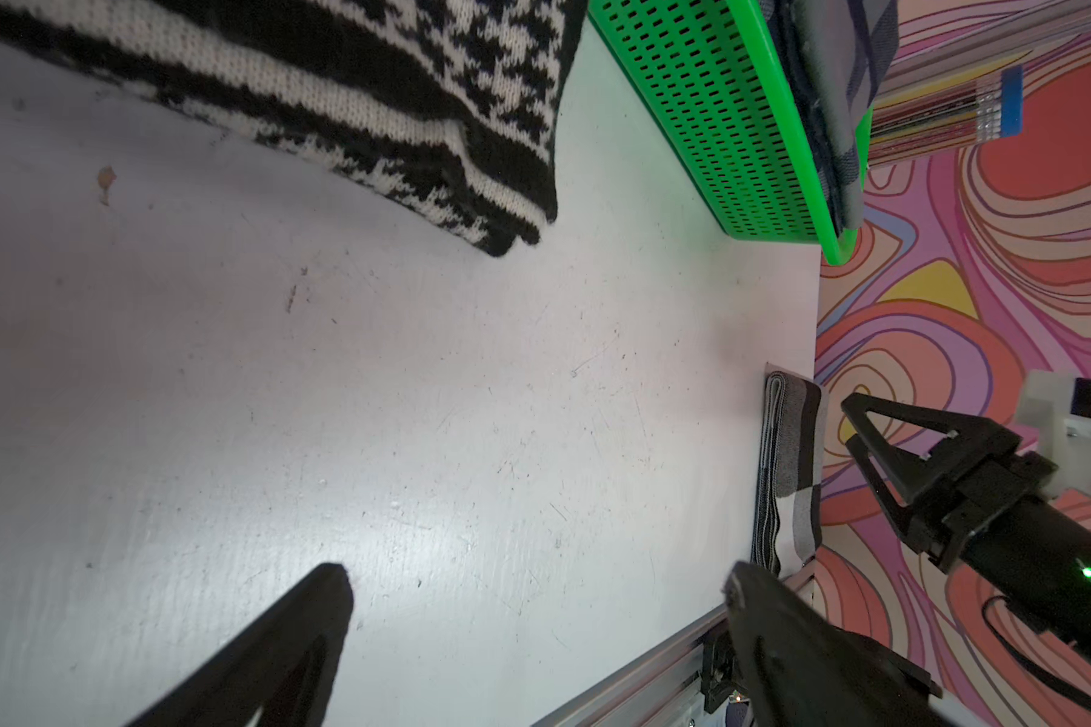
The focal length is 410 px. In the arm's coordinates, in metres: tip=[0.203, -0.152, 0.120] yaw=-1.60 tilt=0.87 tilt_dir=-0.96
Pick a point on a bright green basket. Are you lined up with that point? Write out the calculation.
Bright green basket: pixel (694, 51)
Going straight down, the gripper lands at: (360, 483)
Offset right in the picture ≈ 0.176 m
Offset up in the picture ≈ 0.227 m
Picture right, in the arm's axes = (cos(yaw), sin(yaw)) = (cos(-1.60), sin(-1.60)) = (-0.029, -1.000)
Picture up, in the arm's axes = (-sin(yaw), cos(yaw)) = (1.000, -0.029)
Move = offset right × picture right + offset up × picture up = 0.176 × (-0.029, -1.000) + 0.227 × (1.000, -0.029) = (0.222, -0.183) m
Goal = tip + move = (0.203, -0.152) + (0.222, -0.183) = (0.425, -0.335) m
Distance to move = √(0.222² + (-0.183)²) = 0.288 m
Lined up (within 0.02 m)? 0.288 ≥ 0.02, so no
